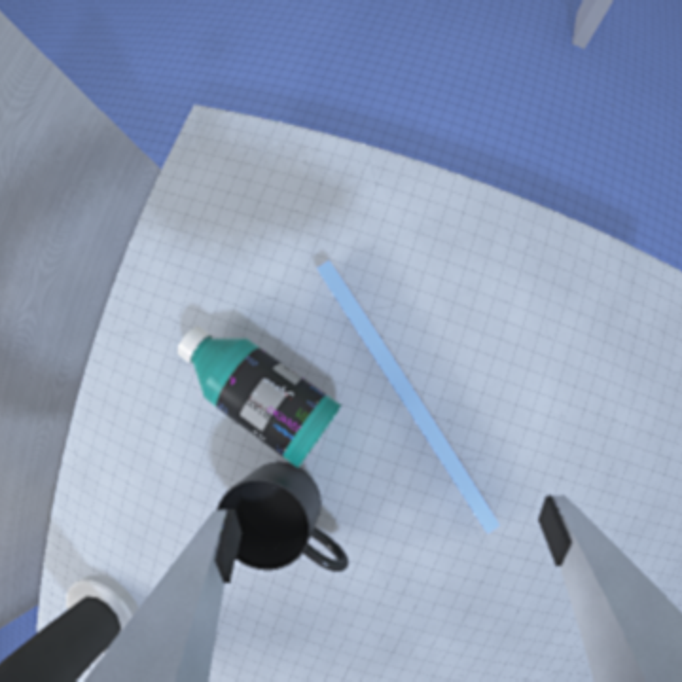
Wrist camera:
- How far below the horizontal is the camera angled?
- 84°
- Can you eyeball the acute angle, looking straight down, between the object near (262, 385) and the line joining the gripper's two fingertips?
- 36°
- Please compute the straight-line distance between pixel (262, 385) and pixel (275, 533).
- 14.4 cm
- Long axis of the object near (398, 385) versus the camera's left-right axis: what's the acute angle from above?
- 57°
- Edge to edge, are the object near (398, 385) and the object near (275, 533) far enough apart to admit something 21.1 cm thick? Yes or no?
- No
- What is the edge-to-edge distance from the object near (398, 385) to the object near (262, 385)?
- 4.3 cm
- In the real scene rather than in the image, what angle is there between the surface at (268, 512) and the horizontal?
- 0°
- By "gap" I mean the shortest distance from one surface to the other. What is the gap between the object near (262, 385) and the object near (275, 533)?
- 0.8 cm
